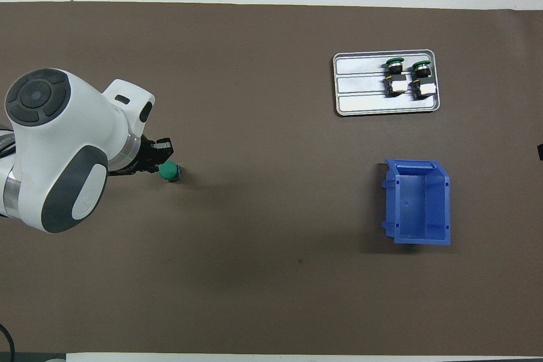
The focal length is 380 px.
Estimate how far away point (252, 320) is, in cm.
82.1
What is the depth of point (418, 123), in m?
0.87
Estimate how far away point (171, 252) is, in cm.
84.0
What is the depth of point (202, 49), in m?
0.88
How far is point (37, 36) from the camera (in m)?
0.88
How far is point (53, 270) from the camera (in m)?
0.82
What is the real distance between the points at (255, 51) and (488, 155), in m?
0.58
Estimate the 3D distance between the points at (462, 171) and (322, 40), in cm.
43.6
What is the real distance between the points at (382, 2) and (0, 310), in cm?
111.0
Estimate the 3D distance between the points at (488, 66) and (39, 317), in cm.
115.9
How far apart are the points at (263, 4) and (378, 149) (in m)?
0.43
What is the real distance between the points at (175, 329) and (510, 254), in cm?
76.1
